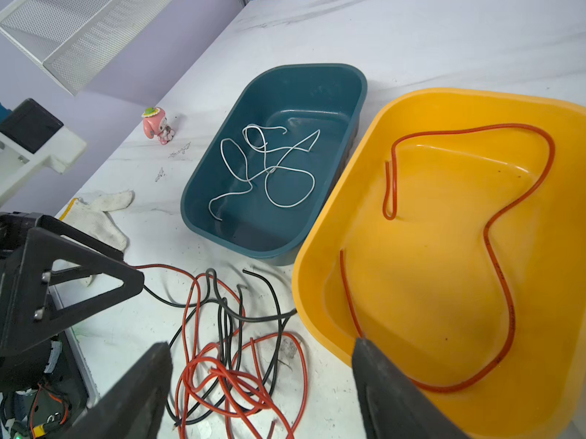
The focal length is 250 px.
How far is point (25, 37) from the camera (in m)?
0.39
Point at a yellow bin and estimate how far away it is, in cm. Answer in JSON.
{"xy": [420, 271], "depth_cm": 22.7}
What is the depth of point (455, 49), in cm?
32.7
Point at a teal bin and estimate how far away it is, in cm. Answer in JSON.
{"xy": [305, 98], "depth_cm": 35.2}
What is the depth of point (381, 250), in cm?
24.7
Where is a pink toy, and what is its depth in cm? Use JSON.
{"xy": [156, 125], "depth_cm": 43.5}
